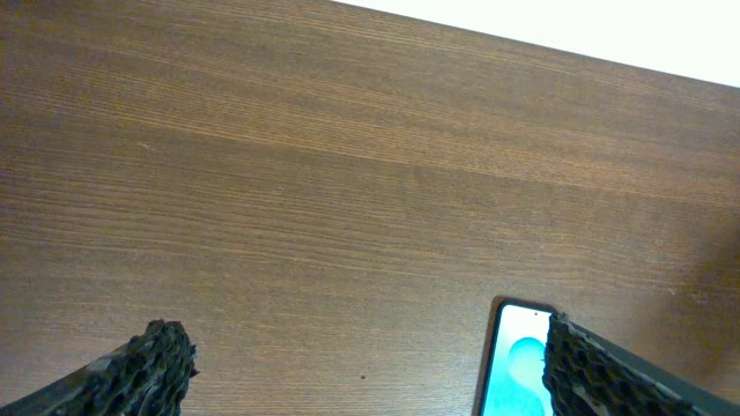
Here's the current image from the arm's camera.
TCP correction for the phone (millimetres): right: 139 and down: 243
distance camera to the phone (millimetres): 357
